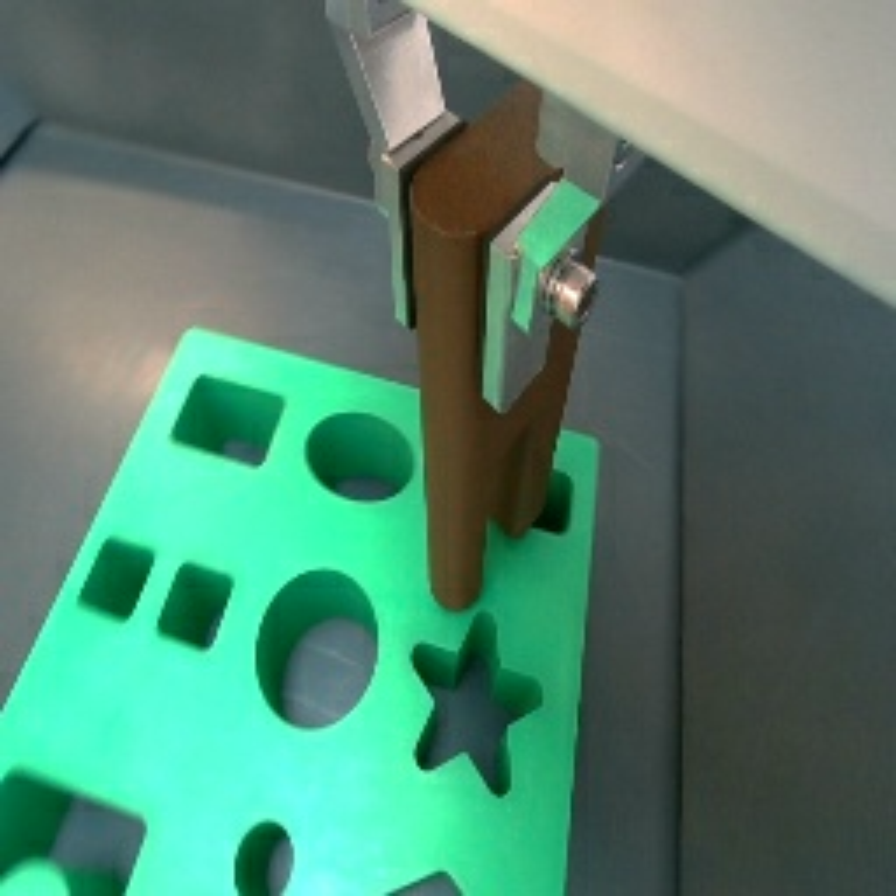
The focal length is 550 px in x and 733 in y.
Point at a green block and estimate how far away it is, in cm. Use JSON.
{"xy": [232, 526], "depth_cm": 25.7}
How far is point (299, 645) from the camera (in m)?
0.28
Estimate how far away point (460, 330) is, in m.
0.13
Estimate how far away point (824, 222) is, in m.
0.06
